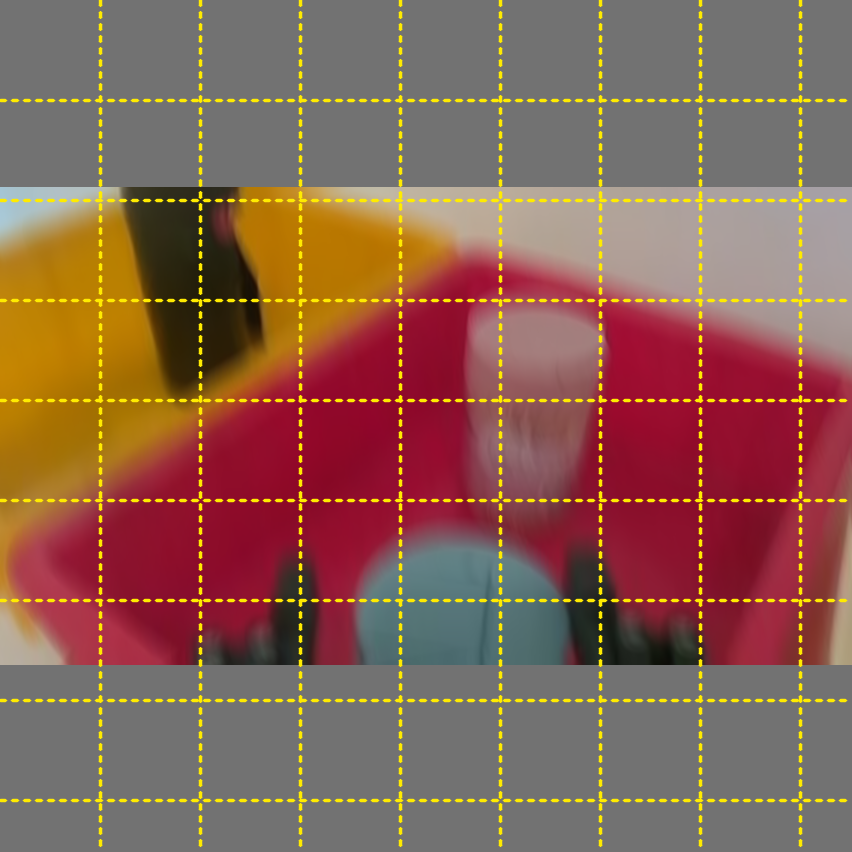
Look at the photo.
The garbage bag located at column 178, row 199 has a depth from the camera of 11.6 inches.
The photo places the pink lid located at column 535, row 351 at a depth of 10.0 inches.
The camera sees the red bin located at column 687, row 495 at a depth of 12.2 inches.
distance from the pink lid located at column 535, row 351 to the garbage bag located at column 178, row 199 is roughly 6.2 inches
